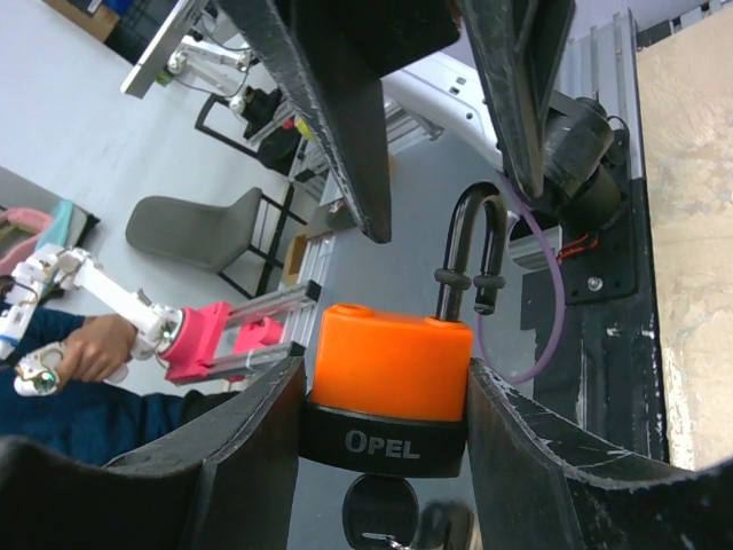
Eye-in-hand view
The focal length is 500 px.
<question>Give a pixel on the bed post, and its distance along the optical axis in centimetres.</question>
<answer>I don't see a bed post.</answer>
